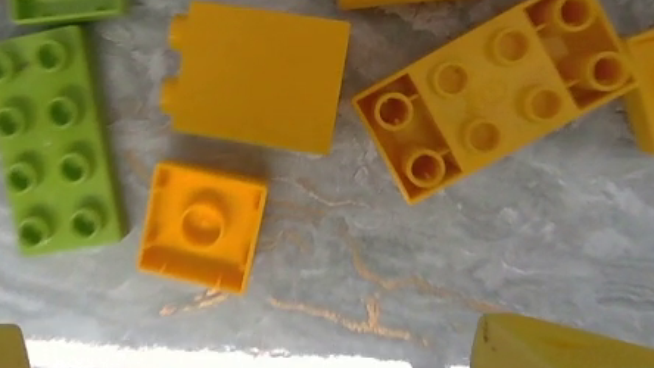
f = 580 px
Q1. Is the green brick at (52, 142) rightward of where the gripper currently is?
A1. no

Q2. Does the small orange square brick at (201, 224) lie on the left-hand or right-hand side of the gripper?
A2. left

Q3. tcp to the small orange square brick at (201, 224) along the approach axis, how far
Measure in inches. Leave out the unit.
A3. 2.6

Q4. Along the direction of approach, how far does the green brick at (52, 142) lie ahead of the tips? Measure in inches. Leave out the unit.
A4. 3.1

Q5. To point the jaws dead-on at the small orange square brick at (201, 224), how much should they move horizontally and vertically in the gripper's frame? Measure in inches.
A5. left: 0.5 and down: 0.9

